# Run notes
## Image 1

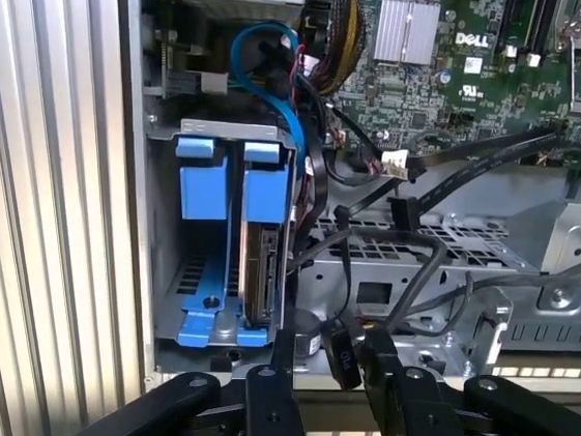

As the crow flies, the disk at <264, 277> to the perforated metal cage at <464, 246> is 7 inches.
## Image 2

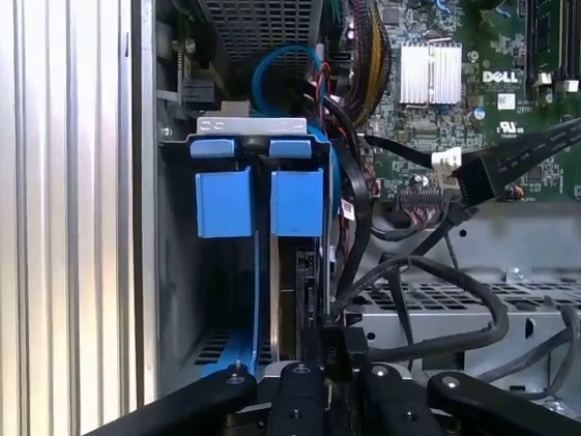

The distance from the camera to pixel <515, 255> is 12 inches.
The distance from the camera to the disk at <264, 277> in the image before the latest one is 9 inches.
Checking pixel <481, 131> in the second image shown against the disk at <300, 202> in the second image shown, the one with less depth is the disk at <300, 202> in the second image shown.
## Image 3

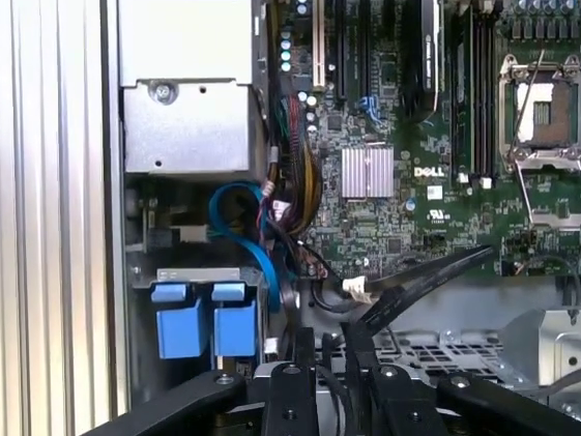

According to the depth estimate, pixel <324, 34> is 13 inches from the camera.
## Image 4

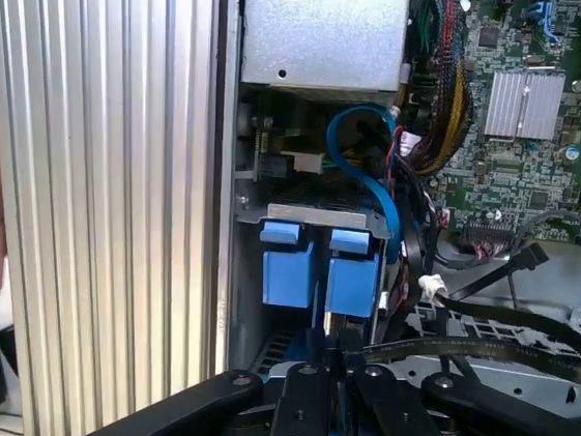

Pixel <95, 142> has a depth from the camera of 15 inches.
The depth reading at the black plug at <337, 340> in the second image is 6 inches.
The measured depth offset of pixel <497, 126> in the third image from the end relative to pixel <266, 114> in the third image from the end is 3 inches.
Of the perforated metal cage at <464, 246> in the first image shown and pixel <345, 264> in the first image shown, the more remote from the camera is the perforated metal cage at <464, 246> in the first image shown.
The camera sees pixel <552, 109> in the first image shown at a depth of 13 inches.
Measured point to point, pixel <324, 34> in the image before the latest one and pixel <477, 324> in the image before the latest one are 11 inches apart.
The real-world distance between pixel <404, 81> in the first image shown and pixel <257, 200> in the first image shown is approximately 7 inches.
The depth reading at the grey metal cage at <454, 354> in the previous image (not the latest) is 13 inches.
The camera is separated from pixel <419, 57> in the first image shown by 12 inches.
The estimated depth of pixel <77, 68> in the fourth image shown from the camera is 14 inches.
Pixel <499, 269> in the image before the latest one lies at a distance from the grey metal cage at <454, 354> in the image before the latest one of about 3 inches.
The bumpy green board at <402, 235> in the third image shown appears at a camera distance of 14 inches.
